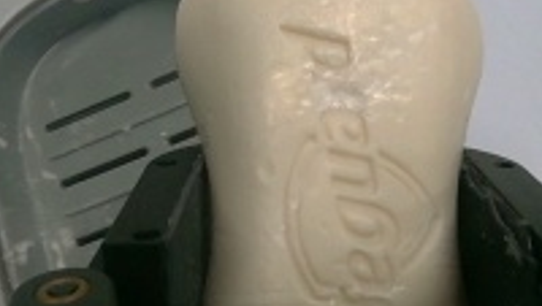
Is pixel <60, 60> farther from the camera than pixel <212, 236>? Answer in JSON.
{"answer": true}
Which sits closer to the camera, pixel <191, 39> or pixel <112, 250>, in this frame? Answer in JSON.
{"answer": "pixel <112, 250>"}
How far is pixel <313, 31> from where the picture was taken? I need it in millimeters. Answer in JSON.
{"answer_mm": 96}
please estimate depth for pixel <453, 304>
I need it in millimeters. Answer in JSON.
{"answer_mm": 94}
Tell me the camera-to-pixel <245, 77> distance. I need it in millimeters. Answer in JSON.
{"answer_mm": 96}
